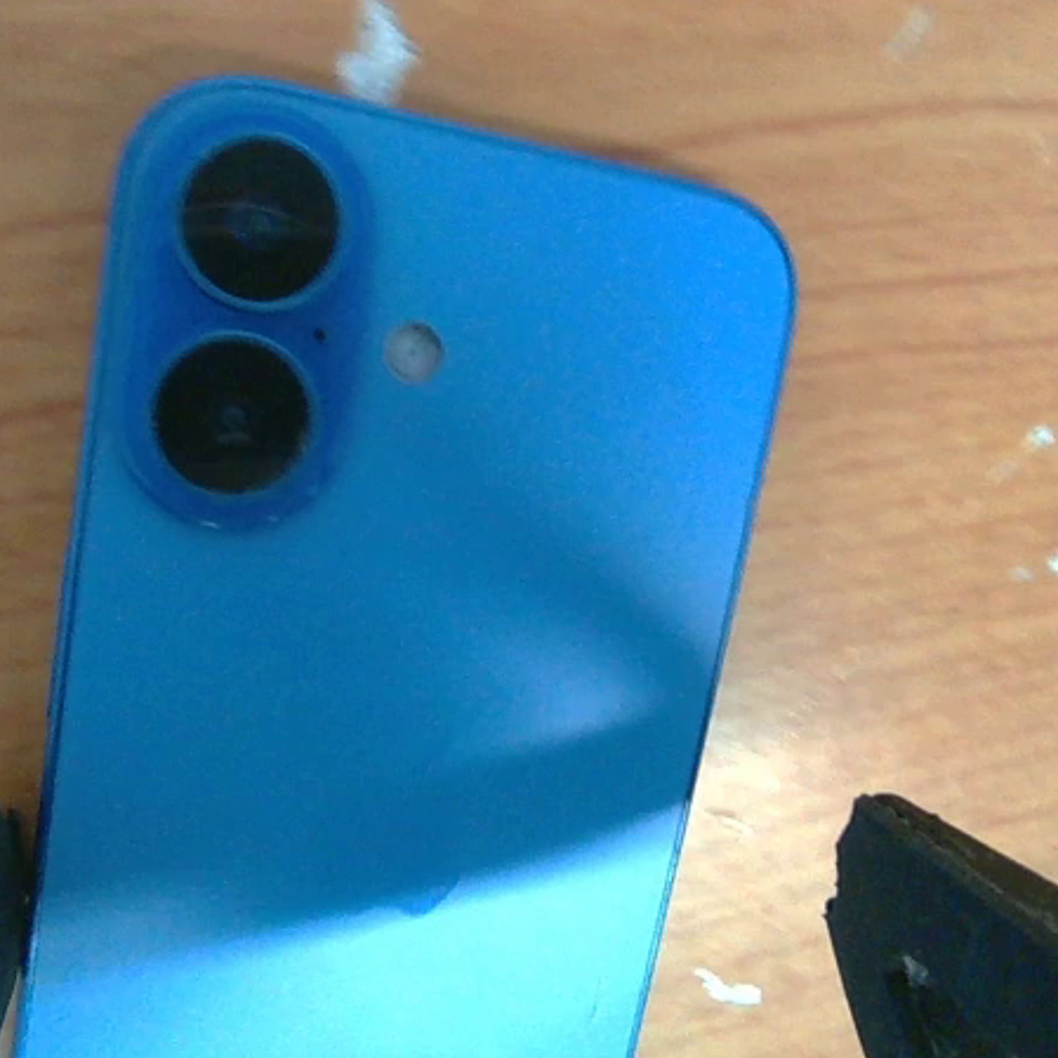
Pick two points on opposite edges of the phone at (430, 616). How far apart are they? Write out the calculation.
Actual size ≈ 7.0 cm
Opposite edges: (65, 569), (720, 654)
Size in pixels = √((720 − 65)² + (654 − 569)²) = 660 px
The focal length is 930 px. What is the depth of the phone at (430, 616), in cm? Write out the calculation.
Distance from the camera = focal length × actual size / size in pixels = 930 × 7.0 / 660 = 9.9 cm
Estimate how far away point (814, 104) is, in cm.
10.3
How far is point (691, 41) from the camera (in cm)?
9.9
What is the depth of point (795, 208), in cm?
10.4
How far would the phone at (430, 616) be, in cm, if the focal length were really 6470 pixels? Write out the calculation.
Distance from the camera = focal length × actual size / size in pixels = 6470 × 7.0 / 660 = 68.6 cm
